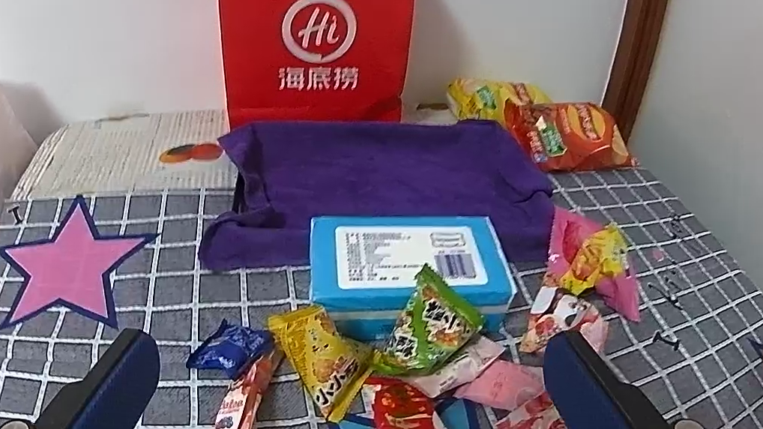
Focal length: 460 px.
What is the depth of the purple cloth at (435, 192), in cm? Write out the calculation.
Physical size ~ 33.1 cm
Edges: (242, 195), (551, 191)
Apparent size = sqrt((551 - 242)**2 + (195 - 191)**2) = 309 px
Distance from the camera = focal length * physical size / apparent size = 460 * 33.1 / 309 = 49.3 cm
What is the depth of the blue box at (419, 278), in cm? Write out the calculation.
Physical size ~ 15.5 cm
Edges: (311, 278), (512, 278)
Apparent size = 512 - 311 = 201 px
Distance from the camera = focal length * physical size / apparent size = 460 * 15.5 / 201 = 35.5 cm
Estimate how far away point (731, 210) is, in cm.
55.2
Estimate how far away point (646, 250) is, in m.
0.45
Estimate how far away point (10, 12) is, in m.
0.49
